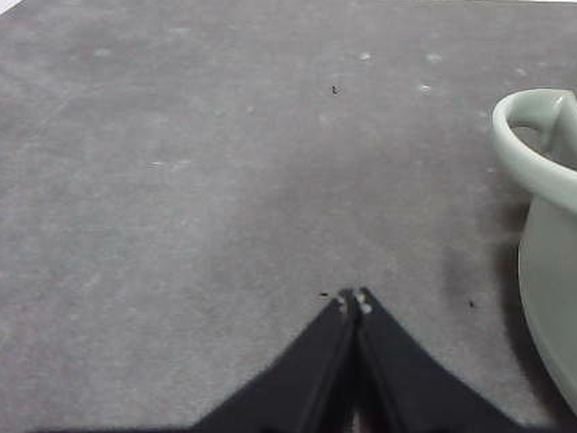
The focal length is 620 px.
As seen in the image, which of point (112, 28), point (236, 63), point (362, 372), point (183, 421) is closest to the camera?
point (362, 372)

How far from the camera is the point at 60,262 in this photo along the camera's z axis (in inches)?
13.25

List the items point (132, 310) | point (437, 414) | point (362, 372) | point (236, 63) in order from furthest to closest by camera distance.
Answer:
point (236, 63) → point (132, 310) → point (362, 372) → point (437, 414)

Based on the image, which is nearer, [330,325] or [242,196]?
[330,325]

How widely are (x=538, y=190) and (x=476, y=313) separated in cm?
13.2

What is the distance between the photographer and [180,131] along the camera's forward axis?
450mm

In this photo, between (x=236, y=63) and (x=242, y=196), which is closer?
(x=242, y=196)

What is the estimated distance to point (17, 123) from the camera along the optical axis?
0.46 m

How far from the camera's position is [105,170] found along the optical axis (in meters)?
0.41

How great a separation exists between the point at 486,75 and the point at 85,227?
0.36 m

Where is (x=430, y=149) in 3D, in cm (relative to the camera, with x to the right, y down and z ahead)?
(9.9, -4.7, 42.5)

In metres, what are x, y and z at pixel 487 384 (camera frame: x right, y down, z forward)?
(0.085, 0.072, 0.263)

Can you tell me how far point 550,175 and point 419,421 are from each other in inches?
4.65

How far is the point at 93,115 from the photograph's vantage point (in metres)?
0.47

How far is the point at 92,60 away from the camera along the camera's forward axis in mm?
558

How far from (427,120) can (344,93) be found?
0.254ft

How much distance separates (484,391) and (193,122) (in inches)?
11.44

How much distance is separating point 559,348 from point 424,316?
0.239 feet

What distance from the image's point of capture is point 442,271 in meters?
0.32

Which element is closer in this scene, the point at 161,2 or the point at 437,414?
the point at 437,414

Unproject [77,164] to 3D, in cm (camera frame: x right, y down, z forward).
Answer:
(-13.5, -3.4, 41.4)

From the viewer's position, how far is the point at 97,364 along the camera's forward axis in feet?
0.92

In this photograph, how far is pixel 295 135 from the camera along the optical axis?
44.4cm
